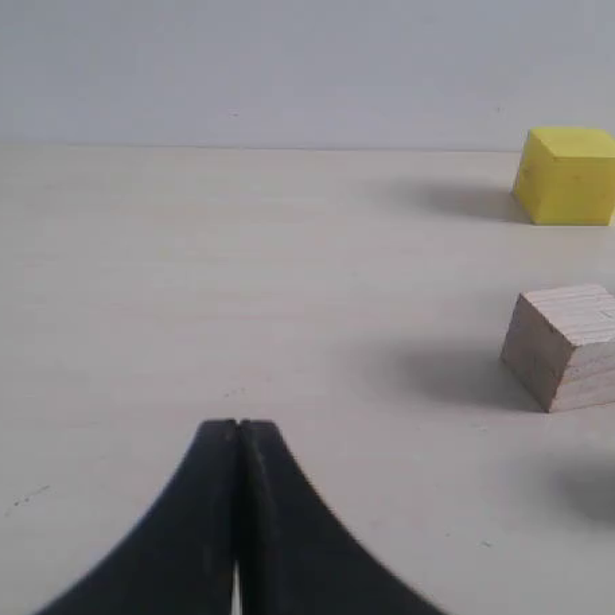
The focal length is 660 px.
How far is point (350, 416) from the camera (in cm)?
36.6
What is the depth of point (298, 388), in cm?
38.4
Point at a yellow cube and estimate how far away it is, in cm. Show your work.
Pixel: (571, 175)
Endpoints: (573, 127), (573, 225)
Size in the image = 225 − 127 = 98 px
Actual size ≈ 8.0 cm
Depth = focal length × actual size / size in the image = 660 × 8.0 / 98 = 53.9 cm
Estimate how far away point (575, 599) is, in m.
0.281
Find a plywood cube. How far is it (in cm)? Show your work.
Pixel: (576, 347)
Endpoints: (532, 394), (612, 293)
Size in the image = √((612 − 532)² + (394 − 293)²) = 129 px
Actual size ≈ 7.2 cm
Depth = focal length × actual size / size in the image = 660 × 7.2 / 129 = 36.8 cm
